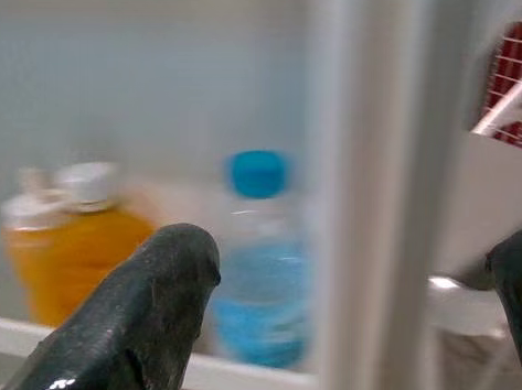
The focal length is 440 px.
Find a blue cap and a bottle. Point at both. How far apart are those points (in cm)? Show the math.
Blue cap: at (256, 174), depth ≈ 22.1 cm
Bottle: at (35, 217), depth ≈ 24.6 cm
Gap across the image ≈ 12.8 cm
Depth gap = 24.6 − 22.1 = 2.5 cm
Distance = √(gap across the image² + depth gap²) = √(12.8² + 2.5²) = 13.0 cm
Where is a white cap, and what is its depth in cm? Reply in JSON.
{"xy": [89, 184], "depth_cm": 25.2}
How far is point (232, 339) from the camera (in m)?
0.252
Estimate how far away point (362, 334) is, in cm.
21.8
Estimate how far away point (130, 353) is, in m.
0.061
